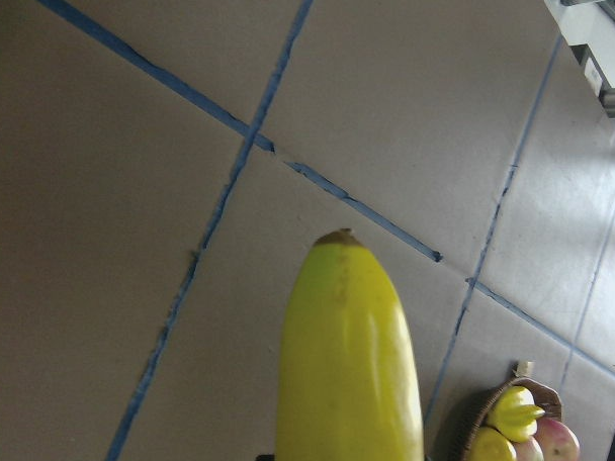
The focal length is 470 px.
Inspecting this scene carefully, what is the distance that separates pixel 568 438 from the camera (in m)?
0.65

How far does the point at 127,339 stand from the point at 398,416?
0.910 feet

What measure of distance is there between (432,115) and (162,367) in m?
0.37

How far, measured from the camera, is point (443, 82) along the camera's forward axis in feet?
1.67

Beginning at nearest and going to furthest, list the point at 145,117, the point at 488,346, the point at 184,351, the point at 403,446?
the point at 403,446 → the point at 145,117 → the point at 184,351 → the point at 488,346

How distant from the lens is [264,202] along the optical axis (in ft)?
1.31

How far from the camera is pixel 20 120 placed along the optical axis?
29.0 centimetres

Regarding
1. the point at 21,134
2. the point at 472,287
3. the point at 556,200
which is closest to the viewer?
the point at 21,134

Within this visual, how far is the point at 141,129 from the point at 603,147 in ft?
2.42

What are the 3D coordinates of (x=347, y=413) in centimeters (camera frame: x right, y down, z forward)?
(1.0, 4.6, 11.8)

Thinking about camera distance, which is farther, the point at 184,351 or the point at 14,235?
the point at 184,351

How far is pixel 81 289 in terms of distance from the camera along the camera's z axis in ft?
1.06

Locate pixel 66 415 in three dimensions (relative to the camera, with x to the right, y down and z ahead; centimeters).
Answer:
(-16.9, 13.0, 33.0)

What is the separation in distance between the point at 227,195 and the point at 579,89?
585 mm

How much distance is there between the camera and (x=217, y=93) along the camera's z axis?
14.25 inches

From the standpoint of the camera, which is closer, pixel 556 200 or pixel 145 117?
pixel 145 117

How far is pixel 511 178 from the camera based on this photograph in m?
0.61

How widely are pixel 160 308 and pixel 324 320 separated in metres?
0.26

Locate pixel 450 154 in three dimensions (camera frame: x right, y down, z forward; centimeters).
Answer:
(16.3, -8.7, 53.4)

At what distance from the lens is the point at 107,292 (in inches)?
13.20

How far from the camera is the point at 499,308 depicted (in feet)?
2.09

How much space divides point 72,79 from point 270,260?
7.99 inches

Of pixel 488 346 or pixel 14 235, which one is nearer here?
pixel 14 235
